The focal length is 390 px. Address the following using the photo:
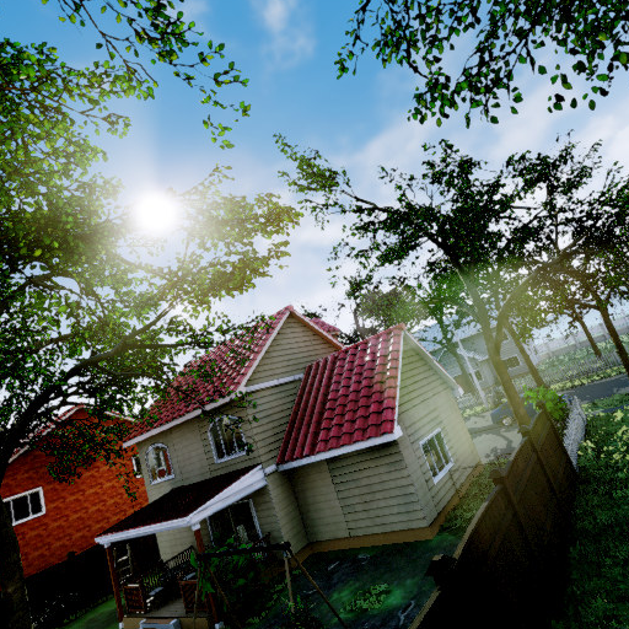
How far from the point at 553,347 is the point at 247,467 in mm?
75393

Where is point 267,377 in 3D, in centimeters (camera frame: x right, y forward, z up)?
(-187, 1645, -258)

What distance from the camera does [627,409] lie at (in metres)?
16.8

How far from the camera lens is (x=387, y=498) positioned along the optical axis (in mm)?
12775

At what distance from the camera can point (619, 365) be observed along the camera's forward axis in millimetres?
28378

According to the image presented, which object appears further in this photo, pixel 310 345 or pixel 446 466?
pixel 310 345

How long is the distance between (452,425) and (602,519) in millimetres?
6853

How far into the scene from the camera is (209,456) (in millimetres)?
16437

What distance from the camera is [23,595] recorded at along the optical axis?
9390 millimetres

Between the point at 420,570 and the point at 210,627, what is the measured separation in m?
6.35

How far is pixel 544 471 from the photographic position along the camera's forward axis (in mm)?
9454

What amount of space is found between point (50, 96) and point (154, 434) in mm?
14029

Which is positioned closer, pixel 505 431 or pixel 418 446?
pixel 418 446

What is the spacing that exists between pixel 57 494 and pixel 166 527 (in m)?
15.1

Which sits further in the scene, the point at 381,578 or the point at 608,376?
the point at 608,376

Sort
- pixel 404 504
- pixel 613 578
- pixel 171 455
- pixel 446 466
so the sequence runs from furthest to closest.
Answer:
pixel 171 455, pixel 446 466, pixel 404 504, pixel 613 578

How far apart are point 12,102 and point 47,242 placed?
35.2 feet

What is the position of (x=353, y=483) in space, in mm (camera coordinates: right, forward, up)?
(1374, 13553, -5711)

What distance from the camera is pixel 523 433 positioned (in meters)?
9.71

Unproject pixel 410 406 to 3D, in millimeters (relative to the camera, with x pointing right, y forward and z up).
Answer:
(3515, 14063, -3273)

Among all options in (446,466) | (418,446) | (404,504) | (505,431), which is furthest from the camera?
(505,431)

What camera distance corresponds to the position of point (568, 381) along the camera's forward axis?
97.9 ft

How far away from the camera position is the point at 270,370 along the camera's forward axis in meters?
16.8
